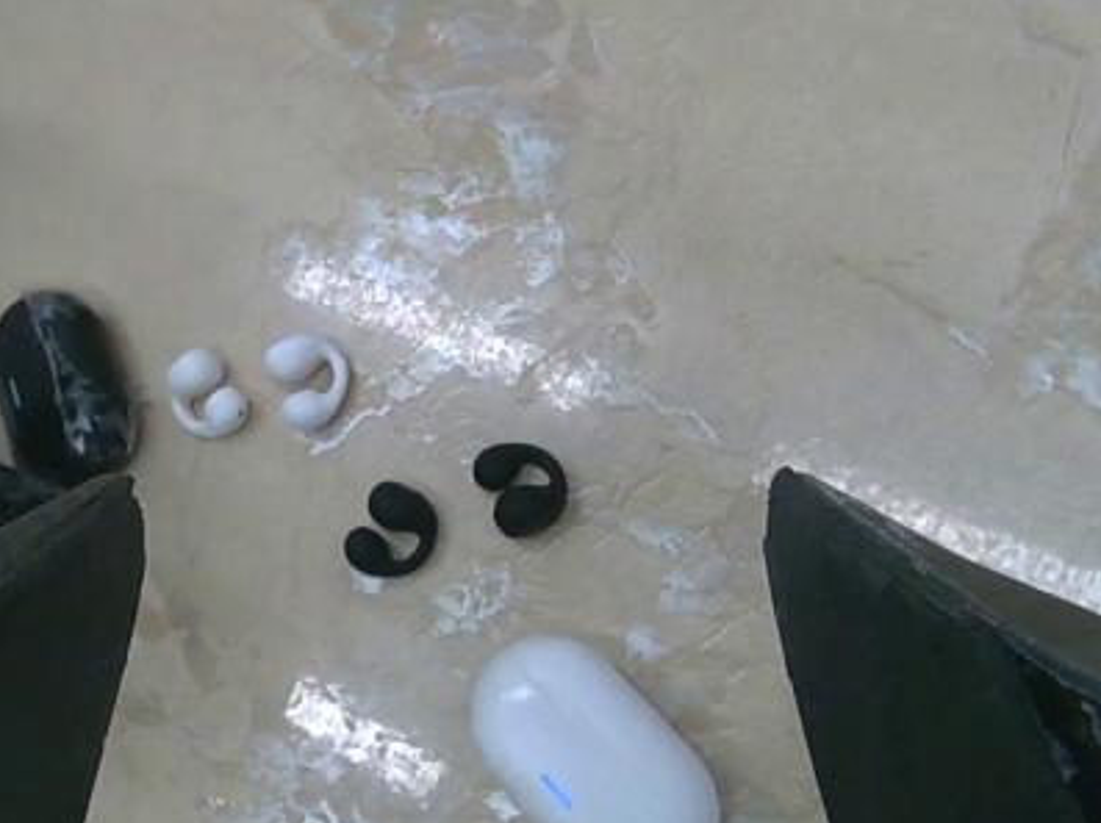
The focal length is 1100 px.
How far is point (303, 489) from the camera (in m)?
0.317
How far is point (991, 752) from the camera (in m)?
0.085
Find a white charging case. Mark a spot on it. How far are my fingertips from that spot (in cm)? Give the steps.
Where the fingertips would meet: pixel (450, 497), depth ≈ 14.9 cm
White charging case: pixel (583, 752), depth ≈ 25.2 cm
Ahead = object depth - fingertip depth = 25.2 - 14.9 = 10.3 cm
Right of the fingertips ≈ 3.0 cm
Down from the fingertips ≈ 7.2 cm
Straight-line distance = √(ahead² + right² + down²) = √(10.3² + 3.0² + 7.2²) = 12.9 cm
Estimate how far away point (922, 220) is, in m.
0.283
